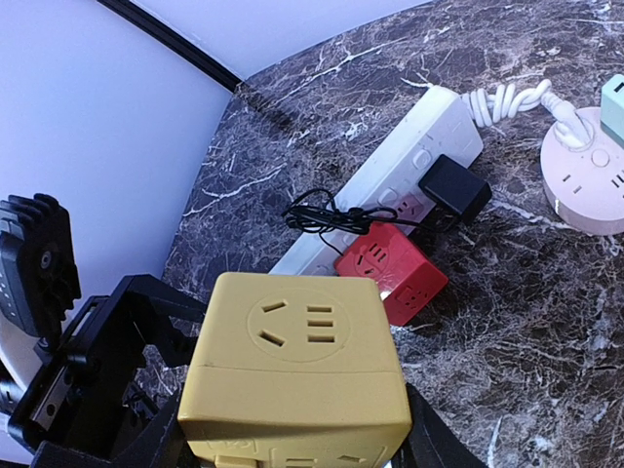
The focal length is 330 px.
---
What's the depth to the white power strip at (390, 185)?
Roughly 25.0 centimetres.
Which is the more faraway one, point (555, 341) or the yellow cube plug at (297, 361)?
Point (555, 341) is farther.
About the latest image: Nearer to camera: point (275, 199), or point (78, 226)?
Point (275, 199) is closest.
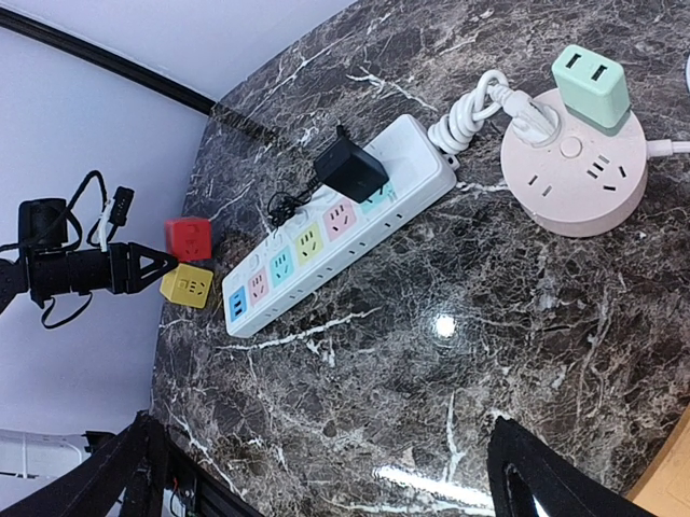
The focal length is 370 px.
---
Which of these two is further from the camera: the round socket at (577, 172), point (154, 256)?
Point (154, 256) is the farther one.
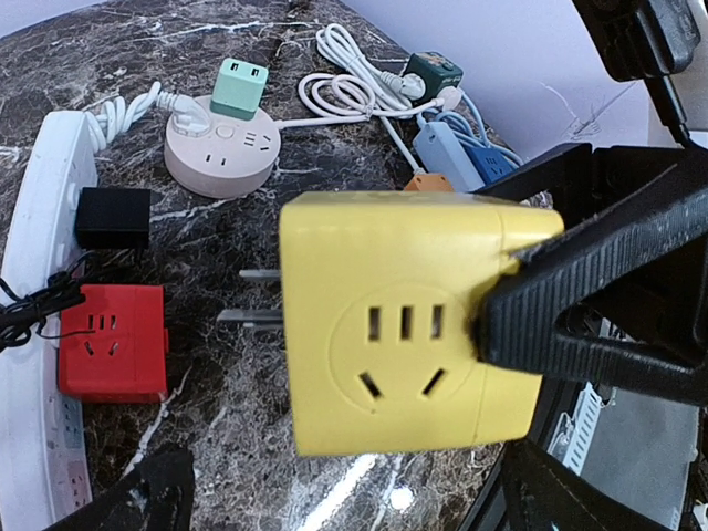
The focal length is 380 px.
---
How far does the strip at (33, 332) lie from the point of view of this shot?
13.2 centimetres, roughly.
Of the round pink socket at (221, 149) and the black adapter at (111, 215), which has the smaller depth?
The black adapter, I think.
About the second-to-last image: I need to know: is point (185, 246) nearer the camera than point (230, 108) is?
yes
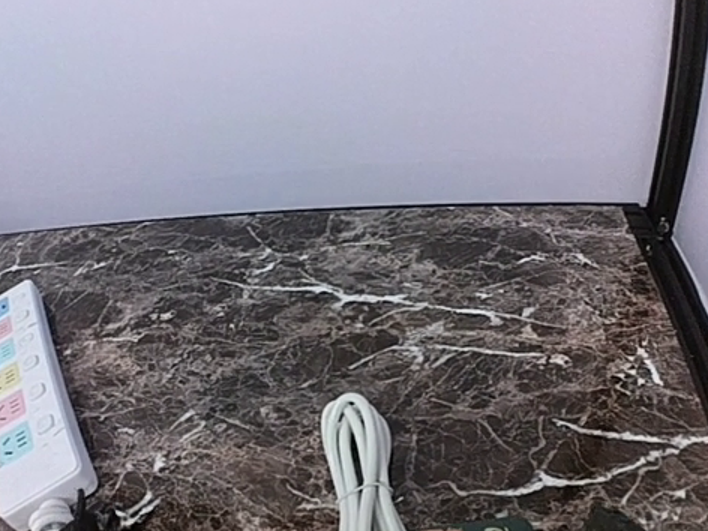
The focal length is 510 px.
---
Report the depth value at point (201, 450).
Roughly 33.8 centimetres from the viewpoint.
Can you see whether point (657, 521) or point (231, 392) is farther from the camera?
Point (231, 392), I'd say.
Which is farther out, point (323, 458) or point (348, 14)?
I think point (348, 14).
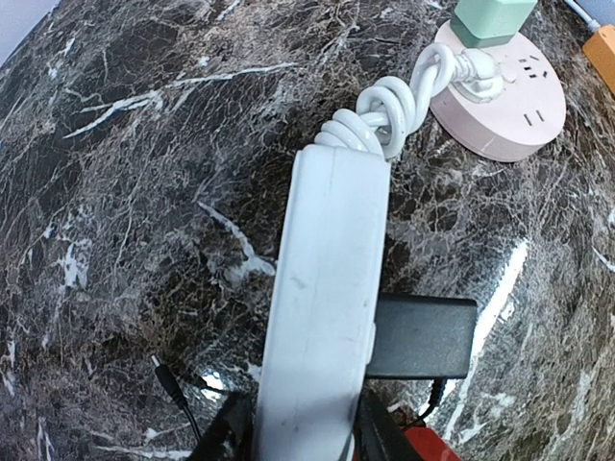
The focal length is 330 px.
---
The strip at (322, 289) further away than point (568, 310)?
no
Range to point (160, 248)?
Somewhere near 17.4 centimetres.
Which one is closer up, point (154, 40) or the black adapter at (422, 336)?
That would be the black adapter at (422, 336).
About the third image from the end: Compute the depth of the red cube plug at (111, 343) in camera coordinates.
It's roughly 16.6 centimetres from the lens.
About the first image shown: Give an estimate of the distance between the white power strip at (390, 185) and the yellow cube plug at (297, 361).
I'd say 19.5 centimetres.
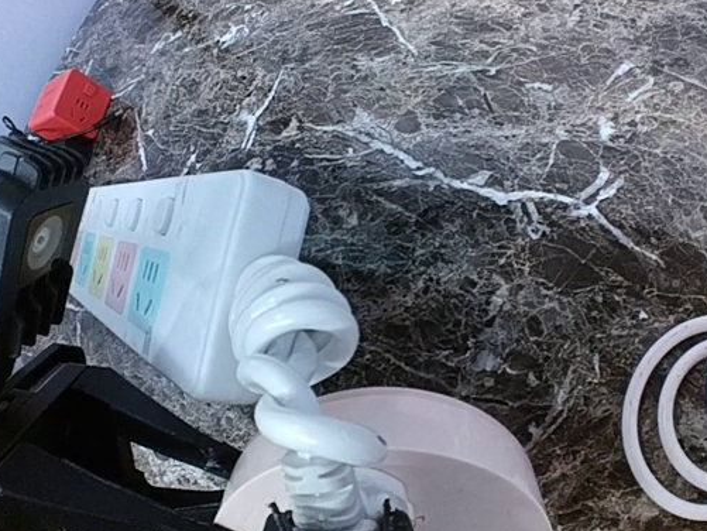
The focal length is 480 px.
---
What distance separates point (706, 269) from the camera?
Maybe 18.4 centimetres.
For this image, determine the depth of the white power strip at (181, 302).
That's 16.1 centimetres.
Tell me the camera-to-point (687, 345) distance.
17.9 centimetres, roughly.
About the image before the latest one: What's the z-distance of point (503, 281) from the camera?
Close to 16.8 centimetres.
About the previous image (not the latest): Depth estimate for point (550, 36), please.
It's roughly 20.0 centimetres from the lens.
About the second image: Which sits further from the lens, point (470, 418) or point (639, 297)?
Point (470, 418), it's more distant.
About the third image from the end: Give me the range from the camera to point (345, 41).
Approximately 47.7 centimetres.
